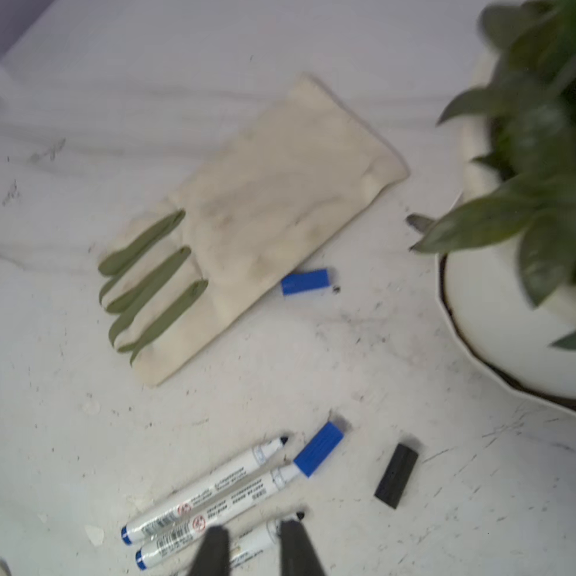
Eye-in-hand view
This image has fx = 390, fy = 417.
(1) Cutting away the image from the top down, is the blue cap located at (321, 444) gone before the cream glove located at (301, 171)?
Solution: no
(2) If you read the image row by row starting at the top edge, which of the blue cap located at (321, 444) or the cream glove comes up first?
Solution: the cream glove
